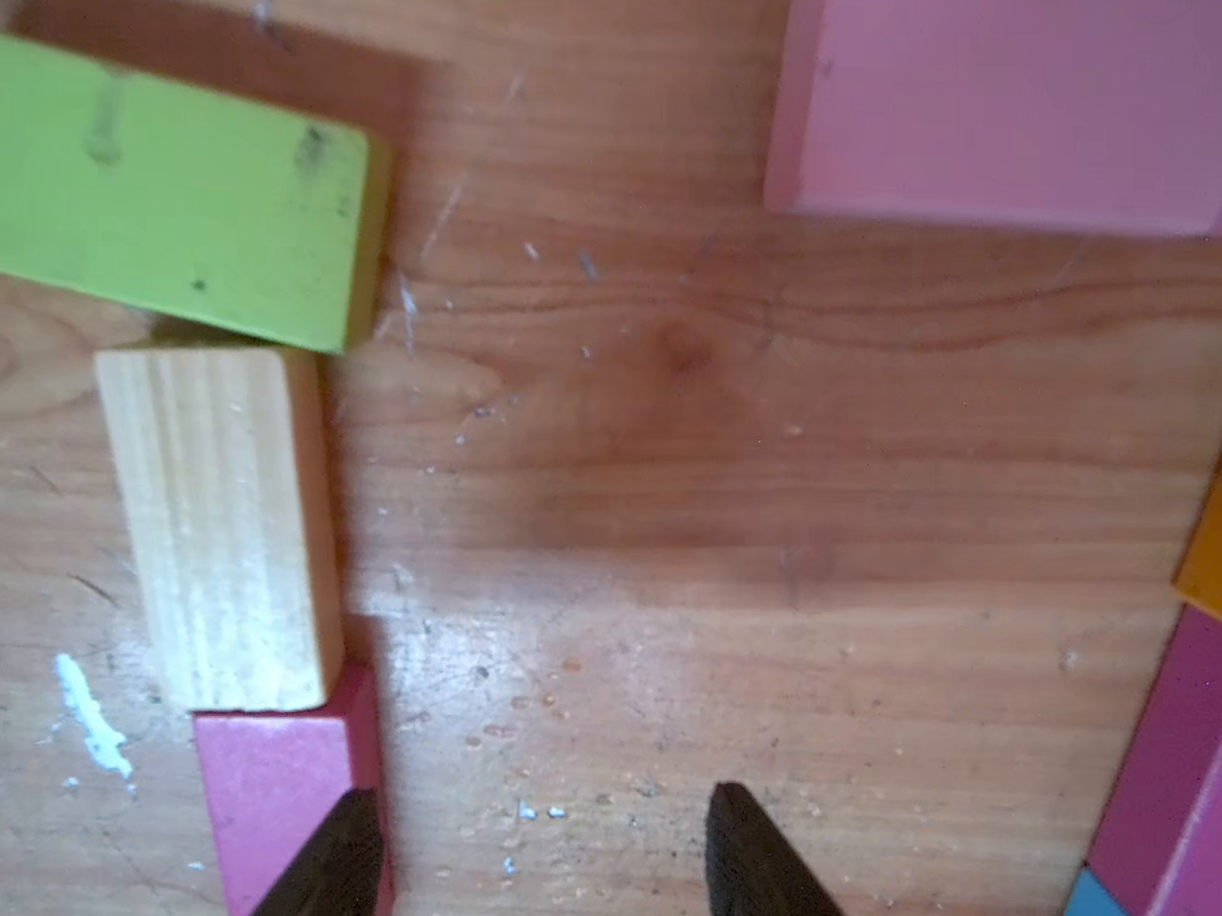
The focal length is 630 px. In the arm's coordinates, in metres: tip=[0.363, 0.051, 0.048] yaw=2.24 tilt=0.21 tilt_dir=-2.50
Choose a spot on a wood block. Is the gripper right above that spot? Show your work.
Wood block: at (213, 417)
Where the gripper would land: (552, 694)
Offset right in the picture ≈ -0.054 m
Offset up in the picture ≈ 0.054 m
Picture right, in the arm's axes = (cos(yaw), sin(yaw)) = (cos(2.24), sin(2.24)) = (-0.620, 0.784)
Picture up, in the arm's axes = (-sin(yaw), cos(yaw)) = (-0.784, -0.620)
Move = offset right × picture right + offset up × picture up = -0.054 × (-0.620, 0.784) + 0.054 × (-0.784, -0.620) = (-0.009, -0.076) m
Target = tip + move = (0.363, 0.051) + (-0.009, -0.076) = (0.354, -0.025) m
Distance to move = √((-0.009)² + (-0.076)²) = 0.077 m
Lined up (within 0.02 m)? 0.077 ≥ 0.02, so no
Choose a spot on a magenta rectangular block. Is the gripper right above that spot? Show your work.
Magenta rectangular block: at (999, 90)
Where the gripper would land: (552, 694)
Offset right in the picture ≈ 0.059 m
Offset up in the picture ≈ 0.097 m
Picture right, in the arm's axes = (cos(yaw), sin(yaw)) = (cos(2.24), sin(2.24)) = (-0.620, 0.784)
Picture up, in the arm's axes = (-sin(yaw), cos(yaw)) = (-0.784, -0.620)
Move = offset right × picture right + offset up × picture up = 0.059 × (-0.620, 0.784) + 0.097 × (-0.784, -0.620) = (-0.113, -0.014) m
Target = tip + move = (0.363, 0.051) + (-0.113, -0.014) = (0.250, 0.037) m
Distance to move = √((-0.113)² + (-0.014)²) = 0.114 m
Lined up (within 0.02 m)? 0.114 ≥ 0.02, so no
